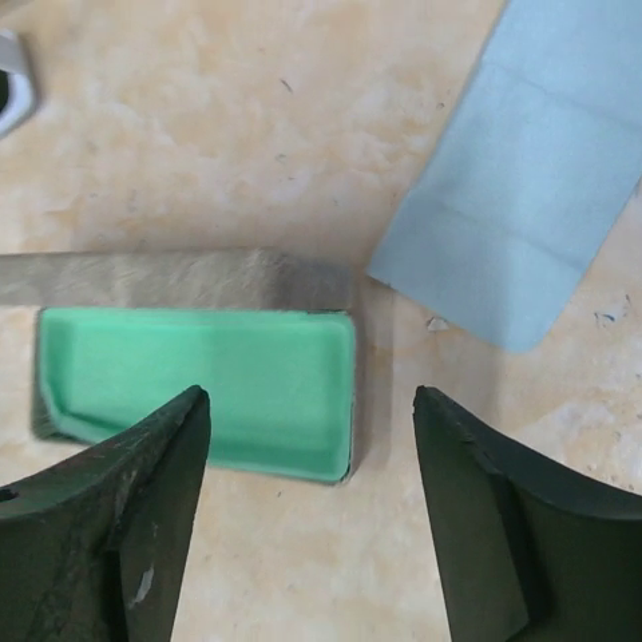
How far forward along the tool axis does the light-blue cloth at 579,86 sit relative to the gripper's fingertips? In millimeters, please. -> approx. 100 mm
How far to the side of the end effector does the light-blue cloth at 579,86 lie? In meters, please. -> right: 0.092 m
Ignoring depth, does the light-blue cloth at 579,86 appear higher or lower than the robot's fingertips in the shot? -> higher
